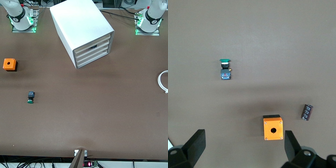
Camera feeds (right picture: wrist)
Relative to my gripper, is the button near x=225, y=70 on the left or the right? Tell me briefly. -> Going by the photo, left.
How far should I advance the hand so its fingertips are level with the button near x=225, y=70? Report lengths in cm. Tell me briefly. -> The button near x=225, y=70 is 36 centimeters ahead.
